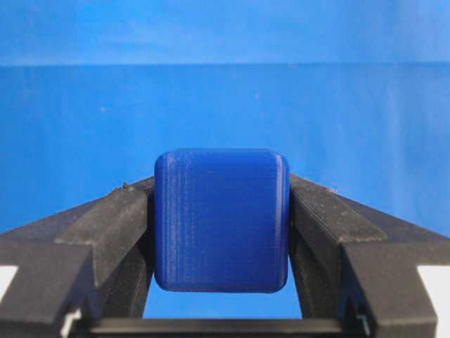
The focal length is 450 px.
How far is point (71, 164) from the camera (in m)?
0.382
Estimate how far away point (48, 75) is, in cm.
38.2
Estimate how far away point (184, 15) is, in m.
0.377
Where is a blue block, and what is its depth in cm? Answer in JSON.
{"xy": [222, 198], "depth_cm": 12.6}
